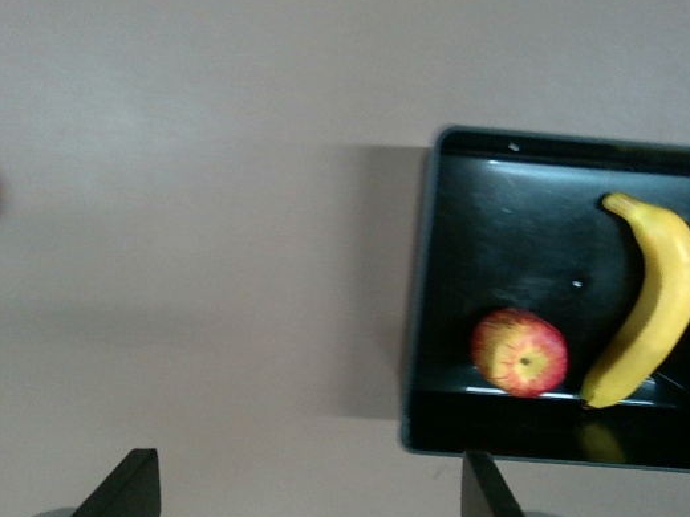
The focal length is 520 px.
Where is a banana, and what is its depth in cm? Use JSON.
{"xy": [652, 330], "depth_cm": 43.4}
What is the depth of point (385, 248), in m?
0.460
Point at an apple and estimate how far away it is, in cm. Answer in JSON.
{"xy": [519, 351], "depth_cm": 41.1}
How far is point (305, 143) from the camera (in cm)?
44.1
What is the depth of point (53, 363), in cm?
48.5
